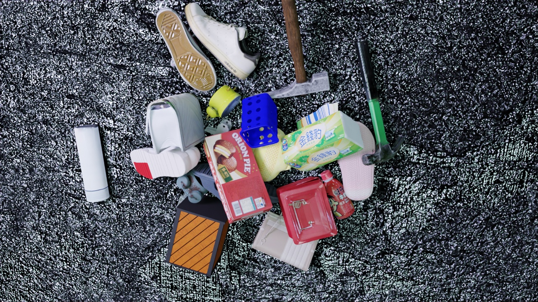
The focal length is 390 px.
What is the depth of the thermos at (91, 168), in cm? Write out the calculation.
Edges: (86, 125), (98, 201)
Actual size parallel to the image plane ≈ 23.5 cm
Apparent size = √((98 − 86)² + (201 − 125)²) = 77 px
Depth = focal length × actual size / apparent size = 390 × 23.5 / 77 = 119.0 cm
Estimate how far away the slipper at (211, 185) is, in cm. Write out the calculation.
Edges: (193, 174), (278, 201)
Actual size parallel to the image plane ≈ 25.8 cm
Apparent size = √((278 − 193)² + (201 − 174)²) = 89 px
Depth = focal length × actual size / apparent size = 390 × 25.8 / 89 = 113.1 cm
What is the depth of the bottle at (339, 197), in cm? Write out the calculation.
Edges: (324, 170), (346, 217)
Actual size parallel to the image plane ≈ 14.7 cm
Apparent size = √((346 − 324)² + (217 − 170)²) = 52 px
Depth = focal length × actual size / apparent size = 390 × 14.7 / 52 = 110.2 cm
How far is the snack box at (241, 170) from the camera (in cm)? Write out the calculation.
Edges: (222, 133), (251, 216)
Actual size parallel to the image plane ≈ 23.7 cm
Apparent size = √((251 − 222)² + (216 − 133)²) = 88 px
Depth = focal length × actual size / apparent size = 390 × 23.7 / 88 = 105.0 cm
